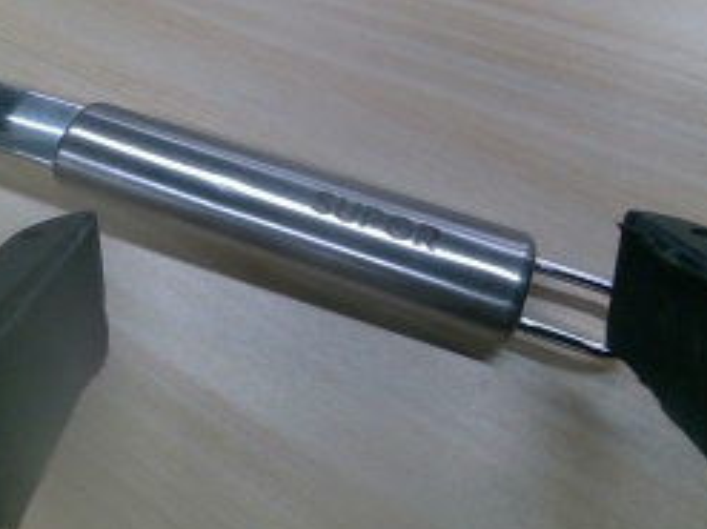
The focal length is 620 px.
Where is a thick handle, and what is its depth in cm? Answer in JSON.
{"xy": [430, 267], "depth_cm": 12.0}
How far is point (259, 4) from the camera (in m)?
0.17
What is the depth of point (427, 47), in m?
0.16
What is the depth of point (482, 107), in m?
0.15
